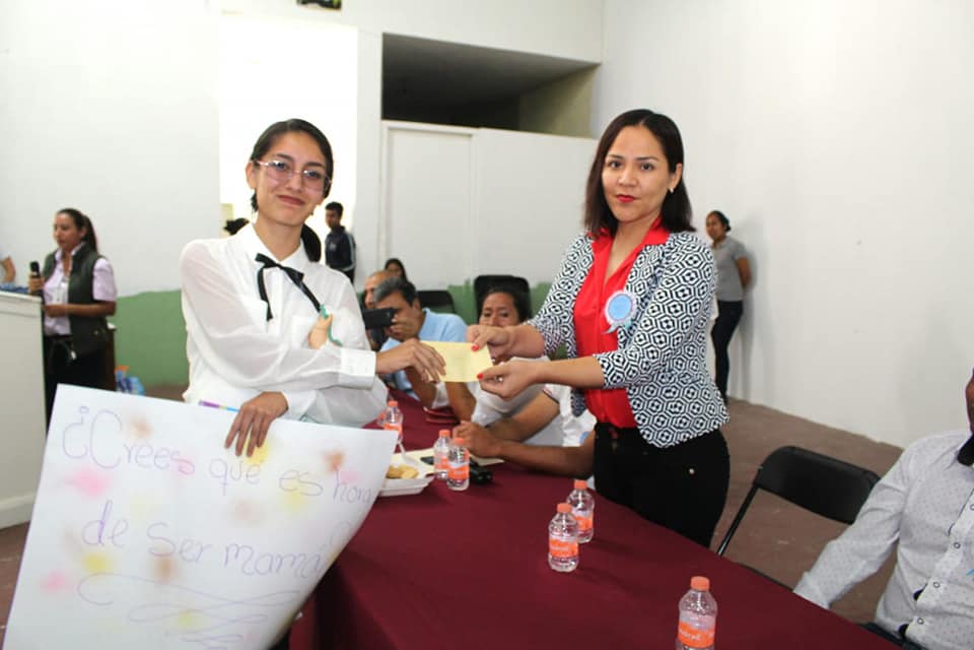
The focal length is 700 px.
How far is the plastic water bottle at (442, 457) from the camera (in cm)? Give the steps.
Opposite edges: (446, 429), (439, 478)
Real size: about 14.7 cm
Apparent size = sqrt((446 - 439)^2 + (478 - 429)^2) = 49 px
Depth = focal length * real size / apparent size = 700 * 14.7 / 49 = 210.0 cm
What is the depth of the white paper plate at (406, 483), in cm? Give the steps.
Opposite edges: (385, 478), (434, 478)
Real size: about 13.0 cm
Apparent size = 434 - 385 = 49 px
Depth = focal length * real size / apparent size = 700 * 13.0 / 49 = 185.7 cm
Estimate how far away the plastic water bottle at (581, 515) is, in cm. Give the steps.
Opposite edges: (574, 480), (592, 538)
Real size: about 14.4 cm
Apparent size = sqrt((592 - 574)^2 + (538 - 480)^2) = 61 px
Depth = focal length * real size / apparent size = 700 * 14.4 / 61 = 165.2 cm
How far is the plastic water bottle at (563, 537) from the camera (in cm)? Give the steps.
Opposite edges: (563, 502), (563, 572)
Real size: about 14.5 cm
Apparent size = 572 - 502 = 70 px
Depth = focal length * real size / apparent size = 700 * 14.5 / 70 = 145.0 cm
